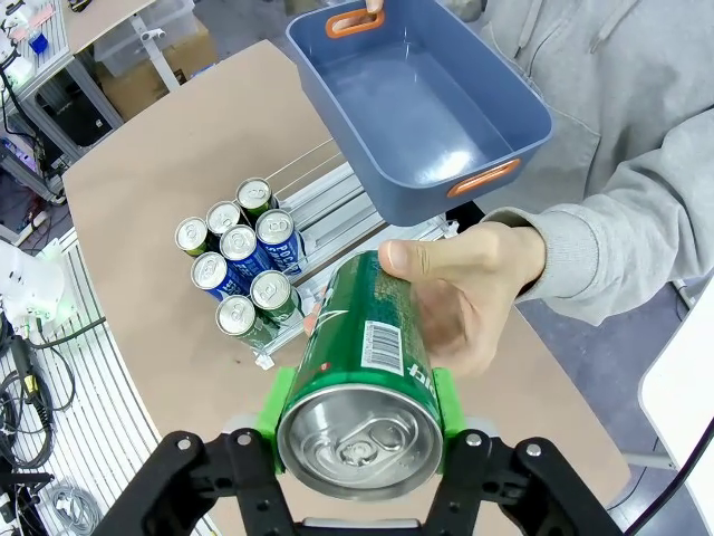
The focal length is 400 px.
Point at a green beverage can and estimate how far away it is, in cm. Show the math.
Position in the image: (239, 321)
Opposite edges: (232, 335), (256, 310)
Span in the image = sqrt((256 - 232)^2 + (335 - 310)^2) = 35 px
Actual span: about 4.4 cm
Distance from the camera = focal length * actual span / span in the image = 400 * 4.4 / 35 = 50.3 cm
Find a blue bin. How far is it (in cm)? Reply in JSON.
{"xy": [435, 123], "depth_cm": 45.2}
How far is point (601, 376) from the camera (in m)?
1.433
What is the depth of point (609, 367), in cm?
144.2
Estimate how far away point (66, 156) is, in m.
1.549
